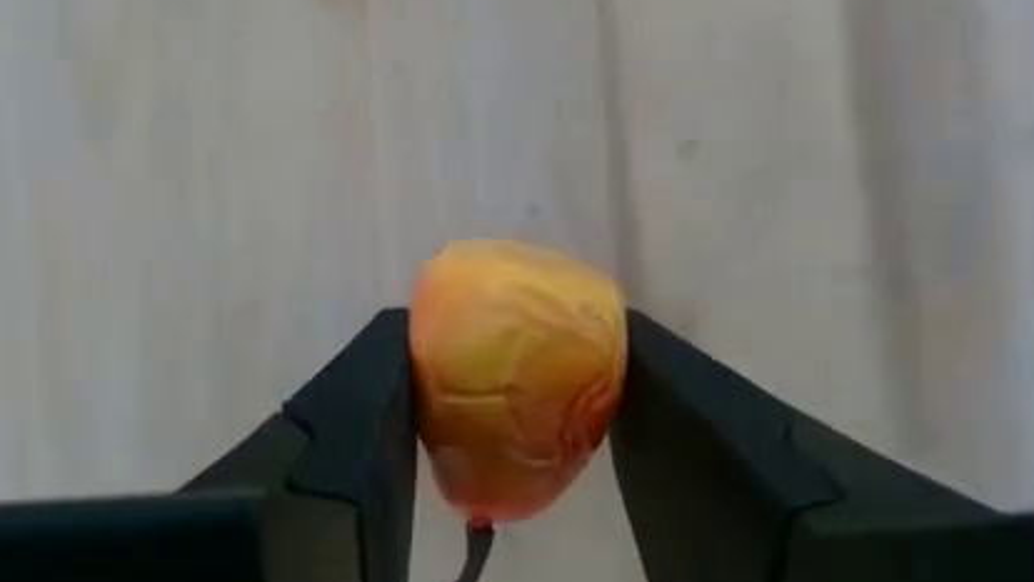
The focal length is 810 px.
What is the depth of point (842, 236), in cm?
15.0
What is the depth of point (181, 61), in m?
0.17
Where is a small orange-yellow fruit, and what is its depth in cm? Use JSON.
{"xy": [513, 373], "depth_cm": 8.8}
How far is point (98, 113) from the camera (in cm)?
16.7
